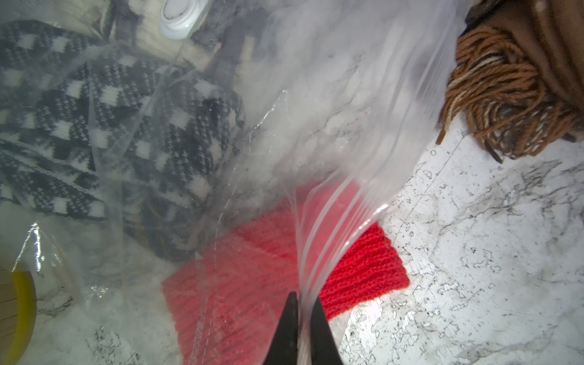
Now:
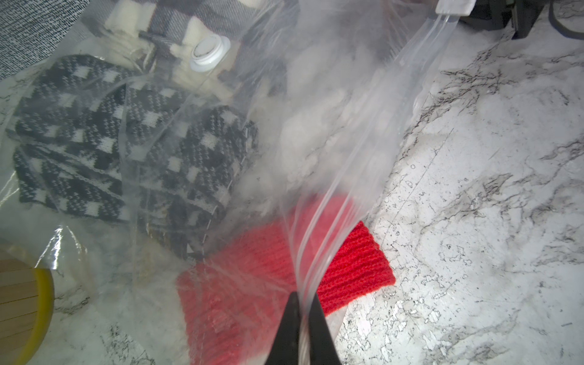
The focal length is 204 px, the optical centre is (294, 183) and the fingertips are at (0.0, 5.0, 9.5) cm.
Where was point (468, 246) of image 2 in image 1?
[498, 250]
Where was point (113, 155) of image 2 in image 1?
[72, 142]
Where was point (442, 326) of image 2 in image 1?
[460, 341]
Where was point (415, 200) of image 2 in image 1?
[434, 195]
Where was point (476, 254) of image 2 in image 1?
[507, 260]
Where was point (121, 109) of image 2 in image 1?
[75, 85]
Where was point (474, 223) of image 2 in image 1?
[507, 223]
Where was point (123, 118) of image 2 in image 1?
[79, 96]
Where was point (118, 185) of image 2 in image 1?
[83, 177]
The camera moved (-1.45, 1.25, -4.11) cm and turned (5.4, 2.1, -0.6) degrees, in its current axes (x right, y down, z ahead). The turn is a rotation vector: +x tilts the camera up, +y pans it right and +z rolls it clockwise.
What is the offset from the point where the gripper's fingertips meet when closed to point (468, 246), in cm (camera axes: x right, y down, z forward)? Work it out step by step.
Same point in image 1: (498, 250)
Lens distortion: small
Corrected for the turn = (498, 250) rotated by (-5.4, -2.1, 0.6) degrees = (490, 271)
Disparity in y = 271 - 246 = 25 px
Pixels from centre = 271 - 183 = 88 px
Depth = (focal length · move down - pixels from centre · move ahead) / disparity = (204 · 1.25 - 88 · (-4.11)) / 25 = (255 - (-361.68)) / 25 = 616.68 / 25 = 24.7 cm
Right of the camera ≈ 21.1 cm
Down from the camera ≈ 7.2 cm
Offset = (right, down, depth) - fingertips = (21.1, 7.2, 24.7) - (0.0, 5.0, 9.5) = (21.1, 2.2, 15.2) cm
Is that point where the fingertips would close? no
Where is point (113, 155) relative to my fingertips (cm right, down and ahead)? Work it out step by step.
Same point in image 1: (72, 142)
Lens distortion: small
Corrected for the turn = (72, 142) rotated by (-5.4, -2.1, 0.6) degrees = (59, 158)
Disparity in x = 59 - 113 = -54 px
Pixels from centre = 59 - 294 = -235 px
Depth = (focal length · move right - pixels from centre · move ahead) / disparity = (204 · (-1.45) - (-235) · (-4.11)) / (-54) = (-295.8 - 965.85) / (-54) = -1261.65 / (-54) = 23.4 cm
Right of the camera ≈ -20.9 cm
Down from the camera ≈ -3.0 cm
Offset = (right, down, depth) - fingertips = (-20.9, -3.0, 23.4) - (0.0, 5.0, 9.5) = (-20.9, -8.0, 13.9) cm
Is that point where the fingertips would close? no
